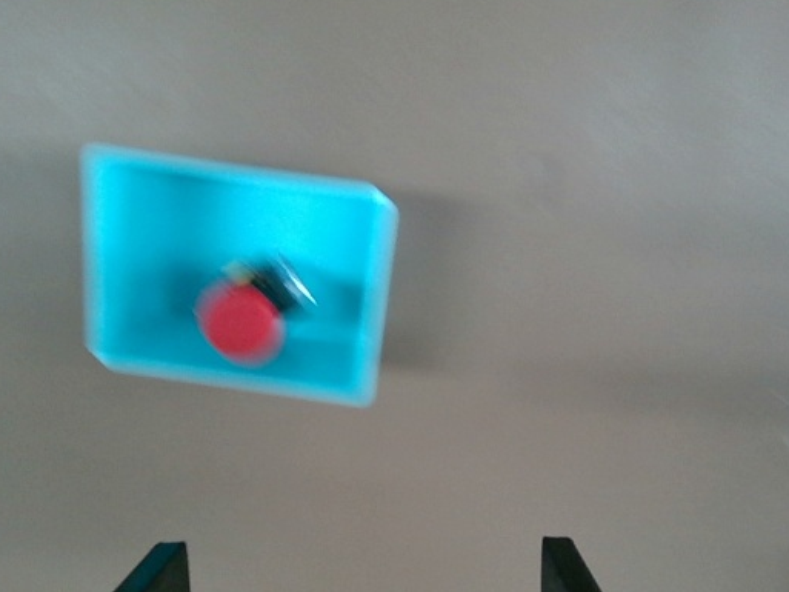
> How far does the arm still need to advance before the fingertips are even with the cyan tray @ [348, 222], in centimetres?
Roughly 19.6 centimetres
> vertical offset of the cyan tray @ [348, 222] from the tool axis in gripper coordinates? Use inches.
4.2 inches up
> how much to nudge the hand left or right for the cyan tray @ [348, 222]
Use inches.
0.9 inches left
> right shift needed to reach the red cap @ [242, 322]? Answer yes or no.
No
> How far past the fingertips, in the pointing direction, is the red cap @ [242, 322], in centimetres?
Roughly 12.7 centimetres
